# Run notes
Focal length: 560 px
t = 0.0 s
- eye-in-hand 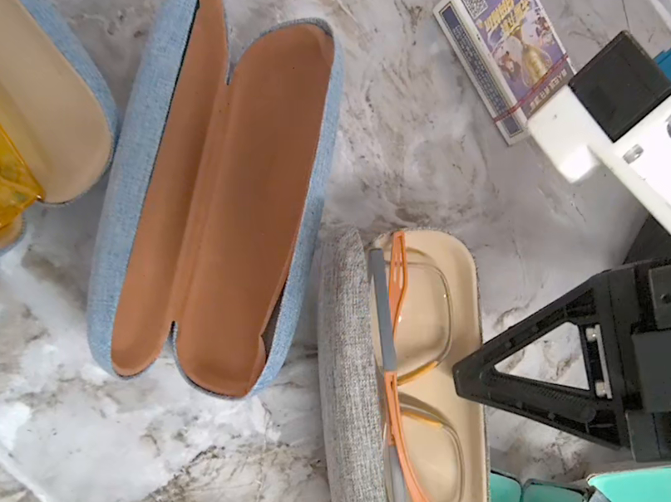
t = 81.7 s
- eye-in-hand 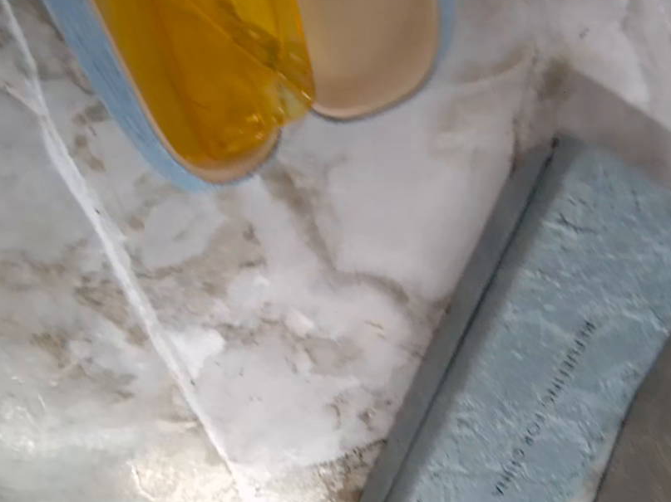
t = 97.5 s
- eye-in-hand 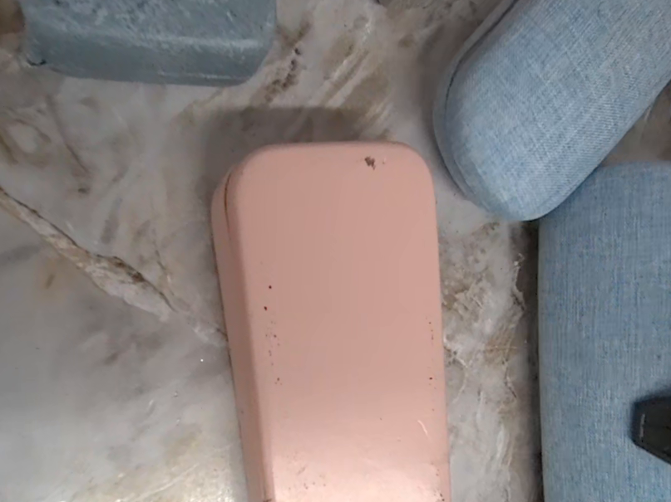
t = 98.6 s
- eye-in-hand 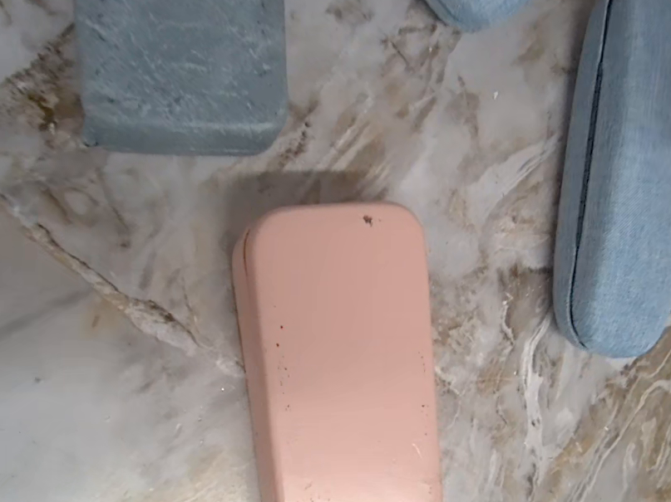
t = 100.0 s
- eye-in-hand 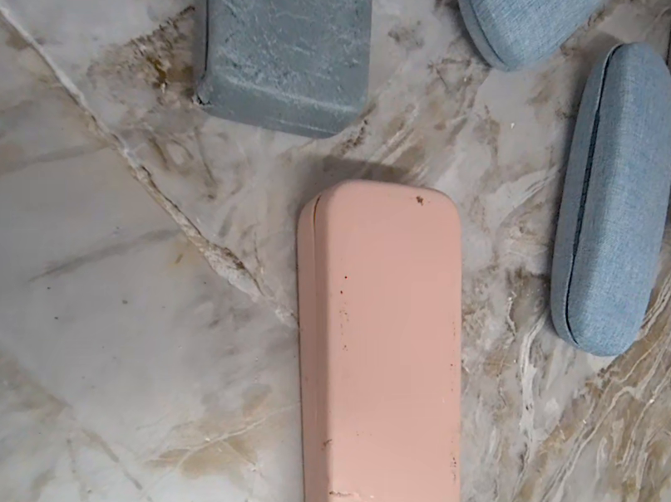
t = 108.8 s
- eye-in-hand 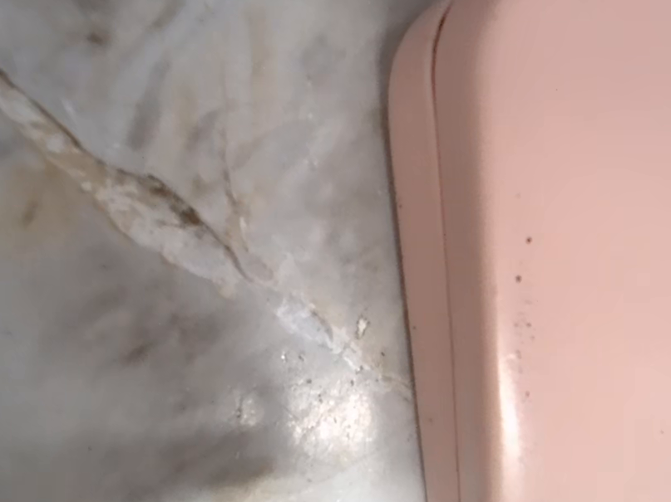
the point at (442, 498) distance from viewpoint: 116 mm.
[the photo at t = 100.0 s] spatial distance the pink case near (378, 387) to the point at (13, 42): 179 mm.
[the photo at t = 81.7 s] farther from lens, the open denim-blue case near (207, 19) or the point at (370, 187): The point at (370, 187).
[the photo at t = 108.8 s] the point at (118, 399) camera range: 99 mm.
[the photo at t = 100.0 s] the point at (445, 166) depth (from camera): 288 mm.
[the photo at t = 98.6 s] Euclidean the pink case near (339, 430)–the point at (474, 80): 153 mm.
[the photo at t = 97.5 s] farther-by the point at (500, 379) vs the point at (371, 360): 58 mm.
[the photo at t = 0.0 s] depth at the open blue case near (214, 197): 258 mm.
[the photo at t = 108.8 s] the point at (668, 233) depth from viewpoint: 101 mm.
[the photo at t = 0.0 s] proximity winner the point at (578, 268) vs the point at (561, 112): The point at (561, 112).
